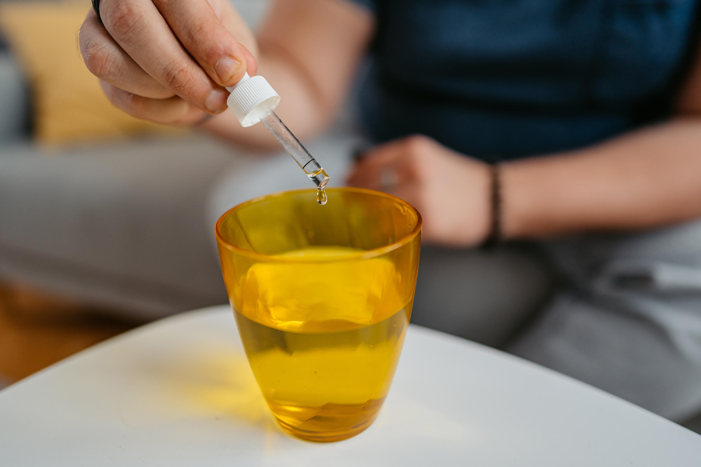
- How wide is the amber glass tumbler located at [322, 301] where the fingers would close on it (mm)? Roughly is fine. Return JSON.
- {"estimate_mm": 78}
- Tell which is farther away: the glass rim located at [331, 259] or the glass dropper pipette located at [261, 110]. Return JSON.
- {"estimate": "glass dropper pipette"}
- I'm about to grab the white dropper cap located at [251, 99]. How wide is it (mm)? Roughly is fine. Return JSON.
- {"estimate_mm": 21}
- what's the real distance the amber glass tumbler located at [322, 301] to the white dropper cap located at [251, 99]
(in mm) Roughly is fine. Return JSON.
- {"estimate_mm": 97}
